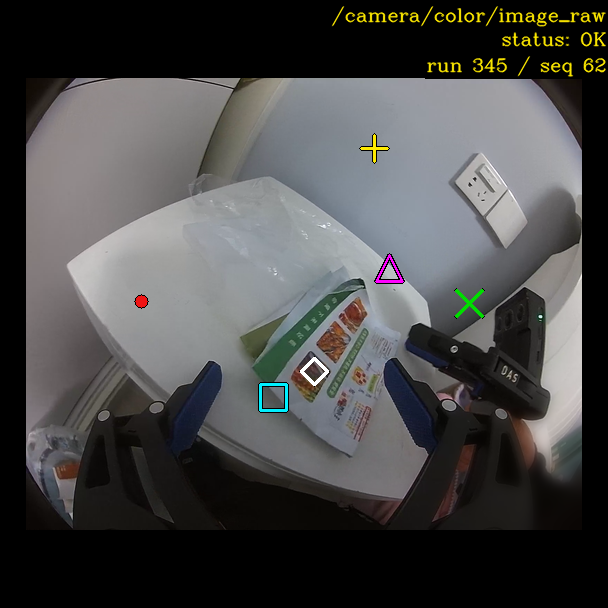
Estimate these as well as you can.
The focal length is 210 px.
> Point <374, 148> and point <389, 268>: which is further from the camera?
point <389, 268>
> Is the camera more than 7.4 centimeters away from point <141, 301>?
yes
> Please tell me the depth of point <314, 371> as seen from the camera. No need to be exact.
approximately 14 centimeters
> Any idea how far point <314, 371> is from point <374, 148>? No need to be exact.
approximately 33 centimeters
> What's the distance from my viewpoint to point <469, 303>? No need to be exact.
approximately 37 centimeters
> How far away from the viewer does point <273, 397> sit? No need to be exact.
approximately 12 centimeters
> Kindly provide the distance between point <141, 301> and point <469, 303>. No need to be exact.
approximately 54 centimeters
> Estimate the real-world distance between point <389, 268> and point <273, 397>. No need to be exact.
approximately 30 centimeters
